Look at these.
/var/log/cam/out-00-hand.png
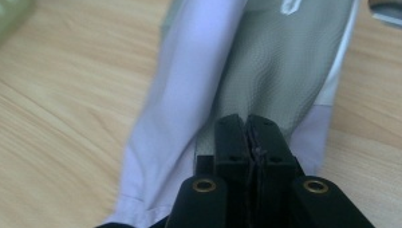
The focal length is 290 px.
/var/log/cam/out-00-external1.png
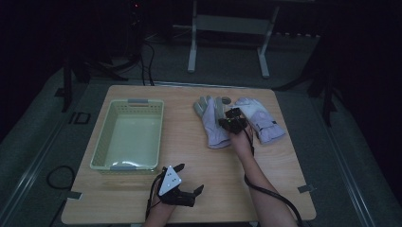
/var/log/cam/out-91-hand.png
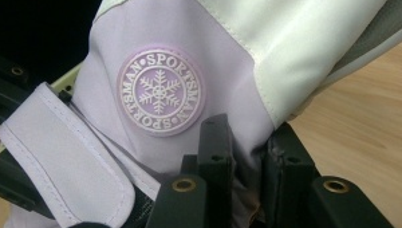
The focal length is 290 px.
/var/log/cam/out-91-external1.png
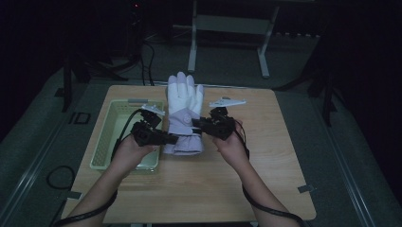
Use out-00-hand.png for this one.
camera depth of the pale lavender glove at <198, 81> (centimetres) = 12.3
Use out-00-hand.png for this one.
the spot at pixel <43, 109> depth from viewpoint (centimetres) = 20.5
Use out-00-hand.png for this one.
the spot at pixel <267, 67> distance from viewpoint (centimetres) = 14.0
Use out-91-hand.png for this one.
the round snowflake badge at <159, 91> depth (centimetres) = 9.5
